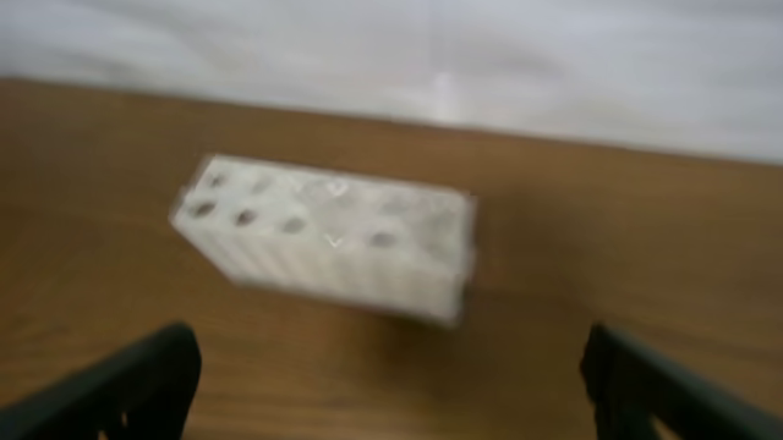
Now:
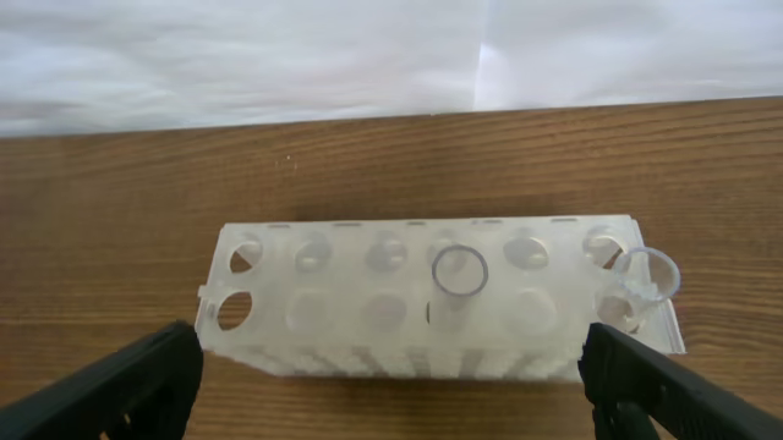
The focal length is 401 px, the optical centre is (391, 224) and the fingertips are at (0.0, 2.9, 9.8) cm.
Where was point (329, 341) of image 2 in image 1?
[254, 237]
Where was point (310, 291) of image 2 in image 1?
[251, 205]
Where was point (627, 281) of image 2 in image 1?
[446, 235]
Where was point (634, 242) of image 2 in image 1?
[462, 214]
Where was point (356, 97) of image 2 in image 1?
[343, 97]
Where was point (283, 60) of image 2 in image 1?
[291, 60]
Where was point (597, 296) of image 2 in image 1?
[427, 242]
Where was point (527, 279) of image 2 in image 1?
[386, 221]
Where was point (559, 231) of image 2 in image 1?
[416, 198]
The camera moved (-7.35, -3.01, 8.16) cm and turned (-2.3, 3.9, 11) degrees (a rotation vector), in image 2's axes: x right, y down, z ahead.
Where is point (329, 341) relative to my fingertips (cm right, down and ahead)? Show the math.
In image 1: (254, 237)
Lens distortion: small
With the camera's turn undone = (254, 237) rotated by (2.3, -3.9, -11) degrees = (227, 250)
Shift in x = 227 - 329 = -102 px
Pixels from centre = 227 - 391 = -164 px
Depth = (focal length * move right - pixels from centre * move ahead) / shift = (401 * (-7.35) - (-164) * 8.16) / (-102) = (-2947.35 - (-1338.24)) / (-102) = -1609.11 / (-102) = 15.8 cm
Right of the camera = (x - centre x) * depth / focal length = (329 - 391) * 15.8 / 401 = -2.4 cm
Down from the camera = (y - centre y) * depth / focal length = (341 - 224) * 15.8 / 401 = 4.6 cm
From the fingertips = (right, down, depth) - fingertips = (-2.4, 4.6, 15.8) - (0.0, 2.9, 9.8) = (-2.4, 1.7, 6.0) cm
Between the fingers? no
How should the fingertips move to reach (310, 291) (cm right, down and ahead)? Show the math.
In image 1: (251, 205)
Lens distortion: small
With the camera's turn undone = (251, 205) rotated by (2.3, -3.9, -11) degrees = (217, 219)
Shift in x = 217 - 310 = -93 px
Pixels from centre = 217 - 391 = -174 px
Depth = (focal length * move right - pixels from centre * move ahead) / shift = (401 * (-7.35) - (-174) * 8.16) / (-93) = (-2947.35 - (-1419.84)) / (-93) = -1527.51 / (-93) = 16.4 cm
Right of the camera = (x - centre x) * depth / focal length = (310 - 391) * 16.4 / 401 = -3.3 cm
Down from the camera = (y - centre y) * depth / focal length = (291 - 224) * 16.4 / 401 = 2.7 cm
From the fingertips = (right, down, depth) - fingertips = (-3.3, 2.7, 16.4) - (0.0, 2.9, 9.8) = (-3.3, -0.2, 6.6) cm
Between the fingers? no
